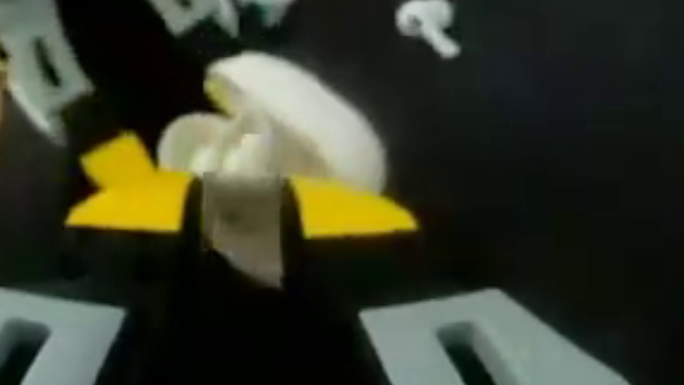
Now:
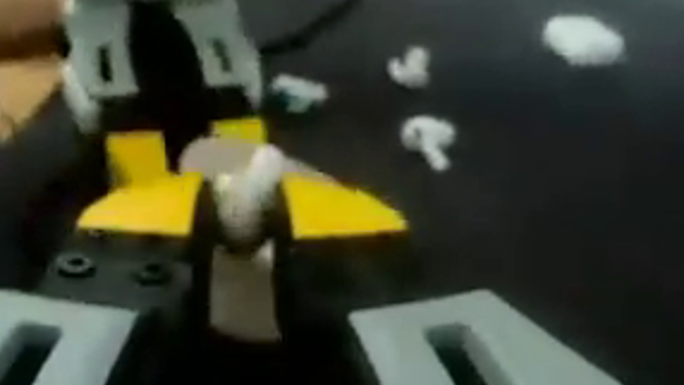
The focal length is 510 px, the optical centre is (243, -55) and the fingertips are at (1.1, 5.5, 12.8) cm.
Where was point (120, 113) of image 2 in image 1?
[83, 121]
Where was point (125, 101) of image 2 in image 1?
[83, 106]
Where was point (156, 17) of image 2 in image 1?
out of view
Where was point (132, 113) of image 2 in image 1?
[95, 117]
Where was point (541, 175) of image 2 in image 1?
[560, 40]
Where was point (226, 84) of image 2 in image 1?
[191, 25]
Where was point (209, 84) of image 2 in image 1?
[174, 32]
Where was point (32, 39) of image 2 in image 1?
out of view
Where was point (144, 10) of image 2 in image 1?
out of view
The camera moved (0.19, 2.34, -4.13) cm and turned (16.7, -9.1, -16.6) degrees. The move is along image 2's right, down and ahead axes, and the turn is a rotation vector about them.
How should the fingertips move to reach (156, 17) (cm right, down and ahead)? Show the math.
Same point in image 1: out of view, so can't triangulate
Depth ≈ 25.7 cm
Right of the camera = (x − centre x) × depth / focal length = (156 − 243) × 25.7 / 510 = -4.4 cm
Down from the camera = (y − centre y) × depth / focal length = (17 − (-55)) × 25.7 / 510 = 3.6 cm
From the fingertips = (right, down, depth) − fingertips = (-4.4, 3.6, 25.7) − (1.1, 5.5, 12.8) = (-5.5, -1.9, 12.9) cm
Would closing now pinch that exact spot? no
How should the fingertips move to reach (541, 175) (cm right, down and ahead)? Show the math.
Same point in image 1: (560, 40)
Lens distortion: too large to triangulate
Depth ≈ 17.3 cm
Right of the camera ≈ 12.7 cm
Down from the camera ≈ 9.8 cm
From the fingertips = (right, down, depth) − fingertips = (12.7, 9.8, 17.3) − (1.1, 5.5, 12.8) = (11.6, 4.3, 4.5) cm
Would closing now pinch that exact spot? no
